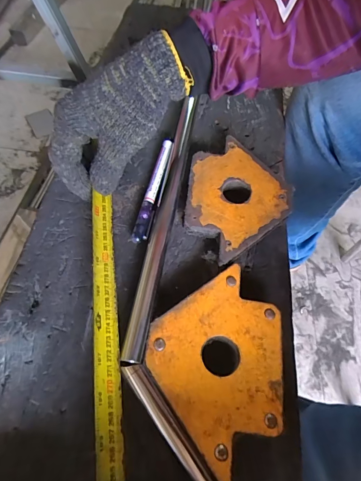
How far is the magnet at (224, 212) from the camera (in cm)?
33.0
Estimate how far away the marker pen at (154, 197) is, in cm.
33.7
